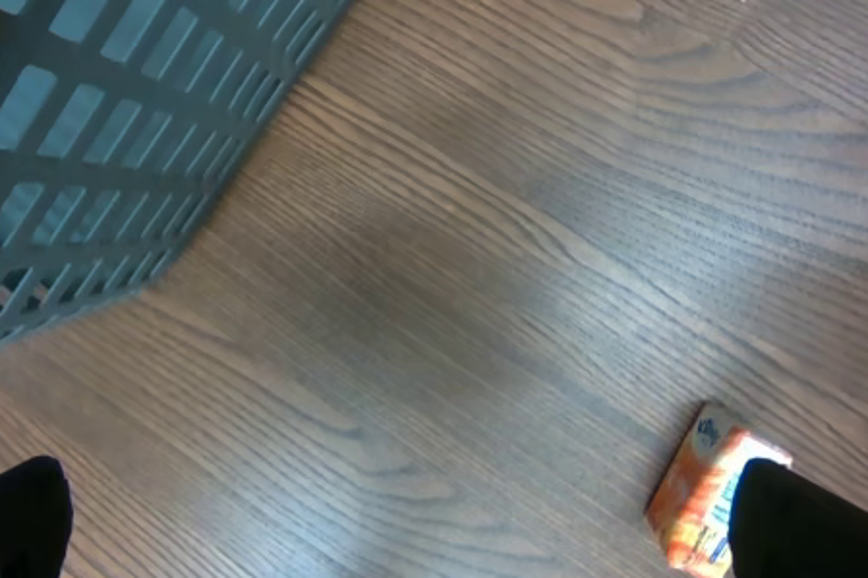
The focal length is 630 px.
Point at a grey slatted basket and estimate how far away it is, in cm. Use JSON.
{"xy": [8, 184], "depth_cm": 18.6}
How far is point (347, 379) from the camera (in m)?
0.373
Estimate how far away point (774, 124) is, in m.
0.329
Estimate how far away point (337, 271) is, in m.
0.371
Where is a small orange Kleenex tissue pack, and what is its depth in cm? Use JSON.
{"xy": [691, 503], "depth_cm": 29.9}
